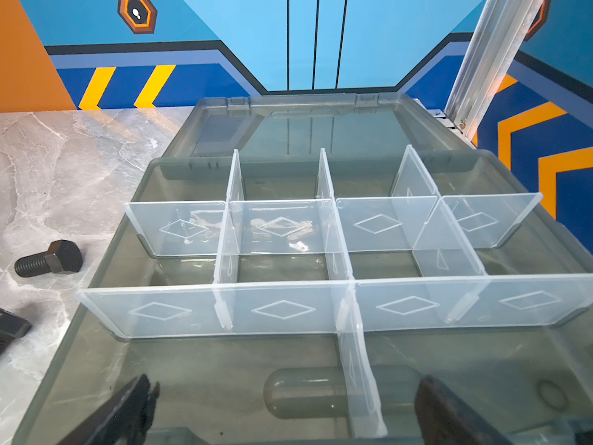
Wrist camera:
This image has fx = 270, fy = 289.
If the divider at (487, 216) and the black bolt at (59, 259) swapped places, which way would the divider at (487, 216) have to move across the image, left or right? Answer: left
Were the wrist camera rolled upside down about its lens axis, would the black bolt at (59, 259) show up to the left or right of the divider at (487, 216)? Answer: right
